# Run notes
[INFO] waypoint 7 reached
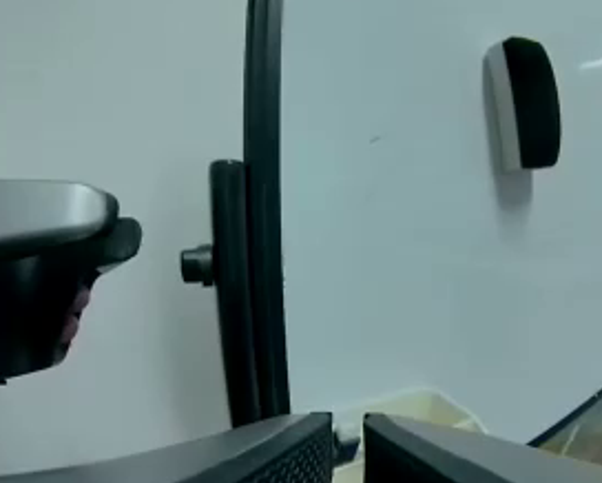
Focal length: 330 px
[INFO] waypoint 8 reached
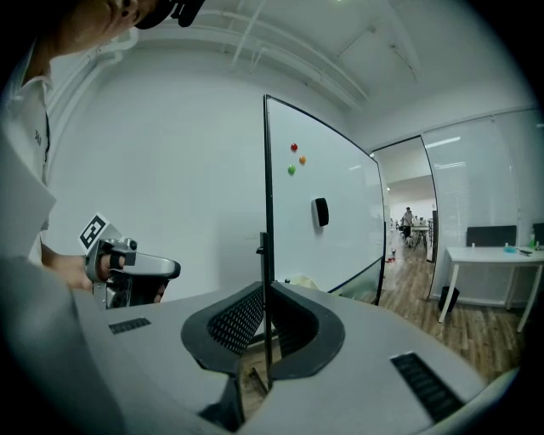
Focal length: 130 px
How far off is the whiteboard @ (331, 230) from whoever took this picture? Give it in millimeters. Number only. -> 548
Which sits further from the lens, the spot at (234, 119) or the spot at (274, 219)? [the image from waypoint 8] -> spot at (234, 119)
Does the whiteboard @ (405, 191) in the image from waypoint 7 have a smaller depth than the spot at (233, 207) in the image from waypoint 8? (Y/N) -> Y
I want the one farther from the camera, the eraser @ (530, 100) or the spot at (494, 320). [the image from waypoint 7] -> spot at (494, 320)
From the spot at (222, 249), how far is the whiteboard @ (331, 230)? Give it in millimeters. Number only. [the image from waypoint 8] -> 743
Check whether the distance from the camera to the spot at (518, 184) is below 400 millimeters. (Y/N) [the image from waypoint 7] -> Y
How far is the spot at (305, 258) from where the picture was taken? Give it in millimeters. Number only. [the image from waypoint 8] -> 467
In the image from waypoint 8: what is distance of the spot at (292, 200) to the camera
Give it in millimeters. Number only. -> 446
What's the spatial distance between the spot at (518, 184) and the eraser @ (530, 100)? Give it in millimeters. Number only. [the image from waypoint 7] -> 77
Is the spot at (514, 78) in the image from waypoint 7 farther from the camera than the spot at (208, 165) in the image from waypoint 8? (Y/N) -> N
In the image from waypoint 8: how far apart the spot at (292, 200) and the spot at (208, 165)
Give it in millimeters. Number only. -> 774
